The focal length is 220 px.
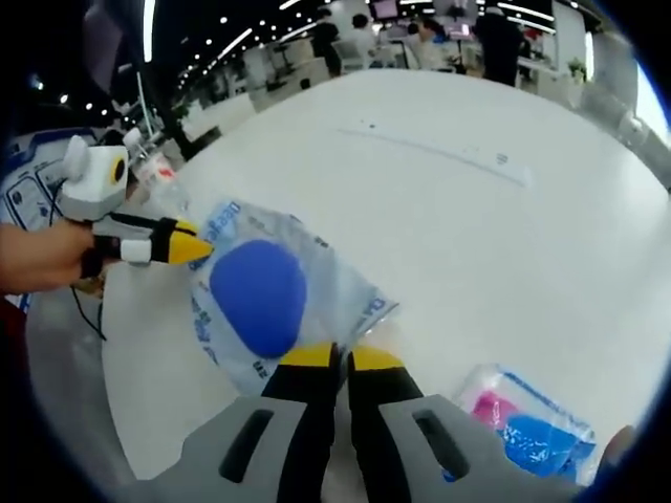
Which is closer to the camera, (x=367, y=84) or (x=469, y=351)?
(x=469, y=351)

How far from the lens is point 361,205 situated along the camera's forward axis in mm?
203

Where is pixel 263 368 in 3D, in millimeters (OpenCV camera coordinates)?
(-51, 81, 125)

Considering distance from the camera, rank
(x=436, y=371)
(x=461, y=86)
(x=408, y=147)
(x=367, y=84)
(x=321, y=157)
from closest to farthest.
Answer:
(x=436, y=371) → (x=408, y=147) → (x=321, y=157) → (x=461, y=86) → (x=367, y=84)

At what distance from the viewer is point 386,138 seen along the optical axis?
0.915ft

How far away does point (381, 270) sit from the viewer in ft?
0.52

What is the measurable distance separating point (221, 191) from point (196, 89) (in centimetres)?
480.6

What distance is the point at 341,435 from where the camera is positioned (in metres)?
0.09

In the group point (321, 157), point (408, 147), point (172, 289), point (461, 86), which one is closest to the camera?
point (172, 289)

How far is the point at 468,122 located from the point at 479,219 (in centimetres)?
23.0

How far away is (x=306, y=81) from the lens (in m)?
3.80

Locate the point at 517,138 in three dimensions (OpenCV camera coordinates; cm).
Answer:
(26.7, -16.3, 22.5)

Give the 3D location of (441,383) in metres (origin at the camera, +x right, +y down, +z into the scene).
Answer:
(0.058, 0.078, 0.100)

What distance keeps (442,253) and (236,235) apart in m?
0.18

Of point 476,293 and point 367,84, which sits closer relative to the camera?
point 476,293

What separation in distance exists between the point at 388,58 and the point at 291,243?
338.7cm

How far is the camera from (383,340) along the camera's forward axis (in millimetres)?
126

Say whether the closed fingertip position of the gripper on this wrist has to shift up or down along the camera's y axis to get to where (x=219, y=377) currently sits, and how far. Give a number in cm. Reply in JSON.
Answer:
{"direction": "down", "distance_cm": 4.4}

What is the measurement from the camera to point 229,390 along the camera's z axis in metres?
0.12

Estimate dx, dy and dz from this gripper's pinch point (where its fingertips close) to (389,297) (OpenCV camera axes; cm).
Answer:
(2.1, -2.2, 1.5)

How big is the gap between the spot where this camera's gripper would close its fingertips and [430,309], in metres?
0.05

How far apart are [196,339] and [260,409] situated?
14.6 cm

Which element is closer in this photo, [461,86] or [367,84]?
[461,86]

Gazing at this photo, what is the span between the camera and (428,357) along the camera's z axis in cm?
11.2

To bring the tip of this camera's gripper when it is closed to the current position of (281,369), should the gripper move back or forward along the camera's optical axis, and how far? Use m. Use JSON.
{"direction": "back", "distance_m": 0.044}

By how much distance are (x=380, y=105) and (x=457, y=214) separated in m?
0.34

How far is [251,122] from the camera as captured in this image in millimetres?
575
